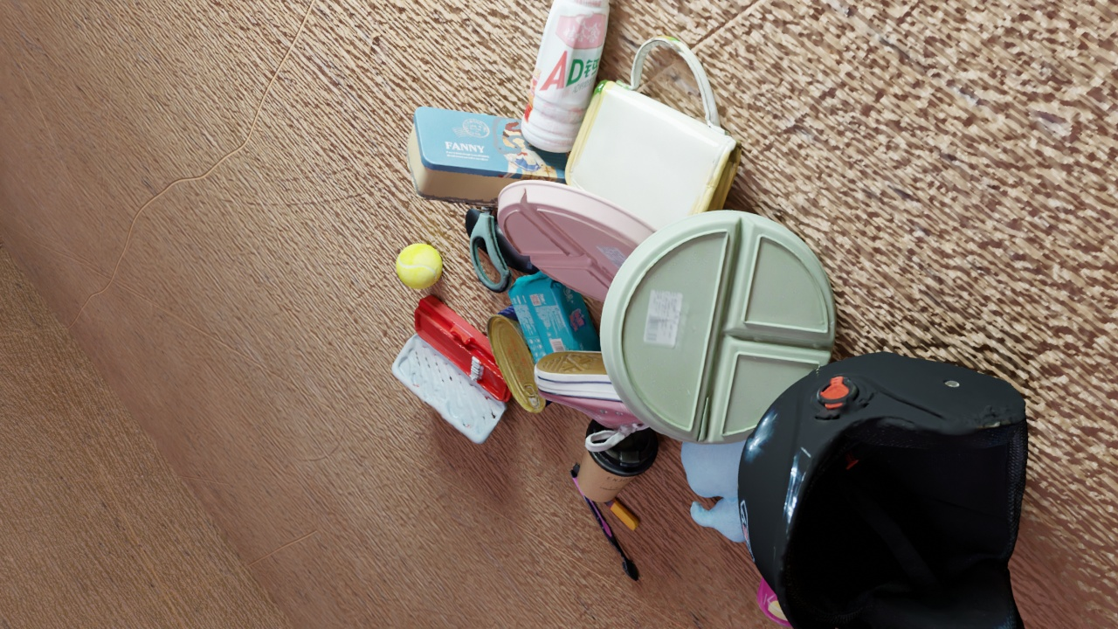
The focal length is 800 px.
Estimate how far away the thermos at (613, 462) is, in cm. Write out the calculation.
Edge pixels: (573, 467), (650, 467)
True size across the line of sight: about 9.8 cm
Apparent size = 650 - 573 = 77 px
Distance from the camera = focal length * true size / apparent size = 800 * 9.8 / 77 = 101.8 cm
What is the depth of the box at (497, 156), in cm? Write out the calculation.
Edge pixels: (407, 148), (565, 168)
True size across the line of sight: about 17.2 cm
Apparent size = sqrt((565 - 407)^2 + (168 - 148)^2) = 159 px
Distance from the camera = focal length * true size / apparent size = 800 * 17.2 / 159 = 86.5 cm
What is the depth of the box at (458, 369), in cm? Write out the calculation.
Edge pixels: (410, 337), (504, 411)
True size across the line of sight: about 18.0 cm
Apparent size = sqrt((504 - 410)^2 + (411 - 337)^2) = 120 px
Distance from the camera = focal length * true size / apparent size = 800 * 18.0 / 120 = 120.0 cm
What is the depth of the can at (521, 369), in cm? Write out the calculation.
Edge pixels: (495, 314), (536, 413)
True size across the line of sight: about 14.5 cm
Apparent size = sqrt((536 - 495)^2 + (413 - 314)^2) = 107 px
Distance from the camera = focal length * true size / apparent size = 800 * 14.5 / 107 = 108.4 cm
